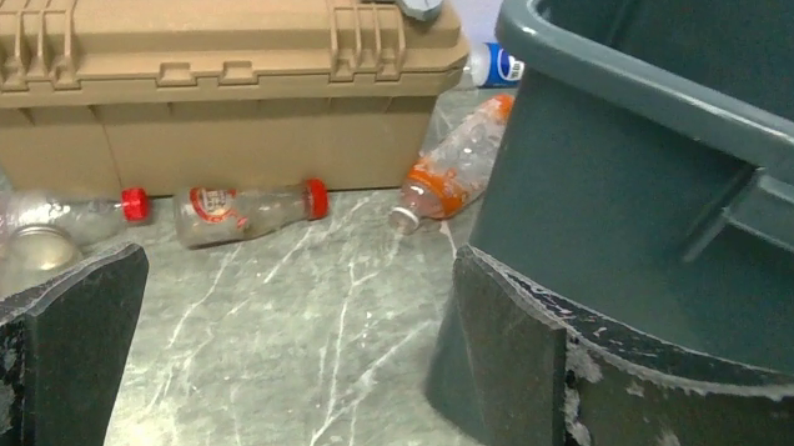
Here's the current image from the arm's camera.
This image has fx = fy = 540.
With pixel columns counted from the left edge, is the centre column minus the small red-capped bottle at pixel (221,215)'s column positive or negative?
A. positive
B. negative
A.
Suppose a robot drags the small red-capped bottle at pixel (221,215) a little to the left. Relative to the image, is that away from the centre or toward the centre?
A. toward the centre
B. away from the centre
B.
